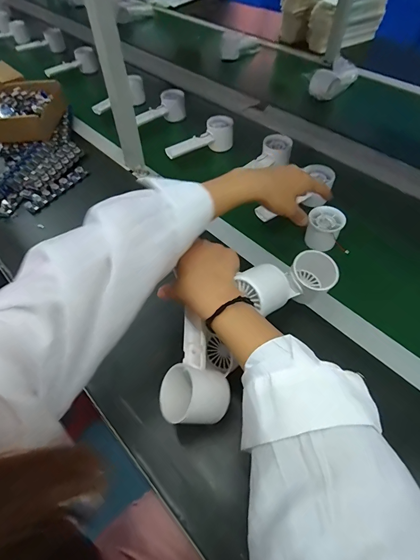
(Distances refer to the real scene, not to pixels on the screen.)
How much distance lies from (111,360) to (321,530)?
334 millimetres

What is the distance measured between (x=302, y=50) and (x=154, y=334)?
3.549ft

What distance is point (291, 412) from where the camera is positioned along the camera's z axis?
9.36 inches

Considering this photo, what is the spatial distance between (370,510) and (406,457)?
0.56m

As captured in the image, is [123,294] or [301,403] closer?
[301,403]

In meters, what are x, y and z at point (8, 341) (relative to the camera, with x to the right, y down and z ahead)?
(-0.137, 0.042, 0.223)

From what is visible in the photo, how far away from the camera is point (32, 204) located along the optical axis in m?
0.64

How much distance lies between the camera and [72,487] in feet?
0.69

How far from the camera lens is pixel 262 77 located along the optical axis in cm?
115.1

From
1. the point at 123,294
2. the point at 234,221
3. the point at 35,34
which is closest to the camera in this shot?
the point at 123,294

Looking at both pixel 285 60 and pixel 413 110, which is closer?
pixel 413 110

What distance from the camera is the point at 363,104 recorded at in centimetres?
82.7

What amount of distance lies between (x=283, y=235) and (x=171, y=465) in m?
0.40

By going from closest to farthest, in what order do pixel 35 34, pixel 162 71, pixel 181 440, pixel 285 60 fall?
pixel 181 440, pixel 285 60, pixel 35 34, pixel 162 71

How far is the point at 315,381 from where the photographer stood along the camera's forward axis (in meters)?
0.24

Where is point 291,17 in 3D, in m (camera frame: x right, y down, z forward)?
(0.255, -0.821, 1.022)

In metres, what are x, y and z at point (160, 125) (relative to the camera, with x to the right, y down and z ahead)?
(-0.121, -0.376, 0.795)

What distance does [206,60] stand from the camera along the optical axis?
166.3 cm

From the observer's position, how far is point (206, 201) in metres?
0.34

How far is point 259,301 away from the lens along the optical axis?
0.34 meters

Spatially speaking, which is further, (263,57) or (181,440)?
(263,57)

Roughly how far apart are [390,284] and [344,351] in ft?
0.68

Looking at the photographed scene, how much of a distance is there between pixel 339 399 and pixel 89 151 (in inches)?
27.63
